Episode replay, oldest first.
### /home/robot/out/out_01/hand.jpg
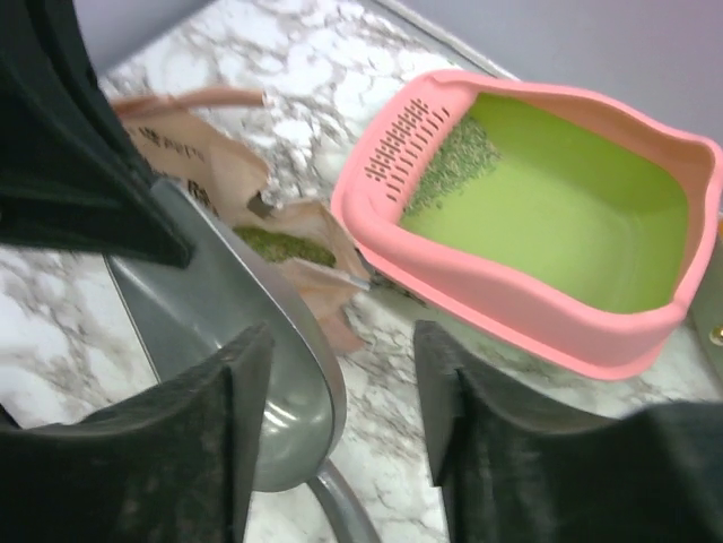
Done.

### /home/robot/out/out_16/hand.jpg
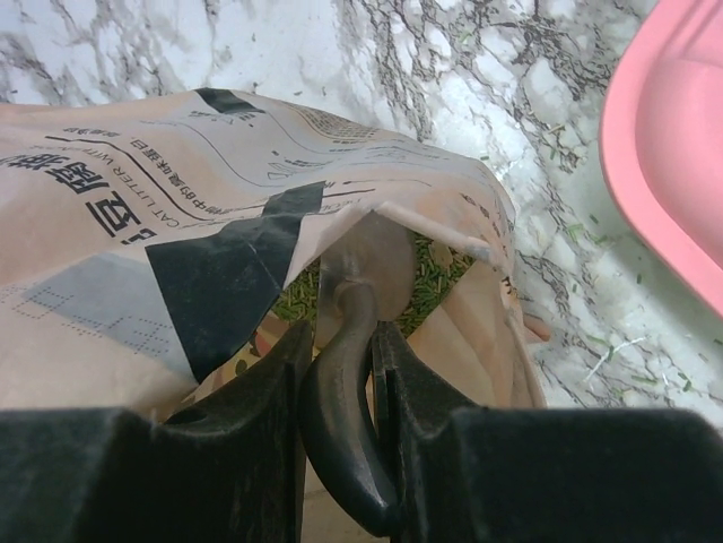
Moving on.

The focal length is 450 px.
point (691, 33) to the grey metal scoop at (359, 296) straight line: 16 centimetres
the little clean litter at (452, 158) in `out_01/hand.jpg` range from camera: 56 centimetres
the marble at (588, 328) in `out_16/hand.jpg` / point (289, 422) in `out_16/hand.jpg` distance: 23 centimetres
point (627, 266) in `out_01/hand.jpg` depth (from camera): 53 centimetres
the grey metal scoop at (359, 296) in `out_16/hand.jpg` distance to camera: 15 centimetres
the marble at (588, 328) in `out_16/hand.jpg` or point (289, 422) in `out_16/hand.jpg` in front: point (289, 422) in `out_16/hand.jpg`
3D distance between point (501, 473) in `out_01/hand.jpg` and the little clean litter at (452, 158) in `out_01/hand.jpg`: 53 centimetres
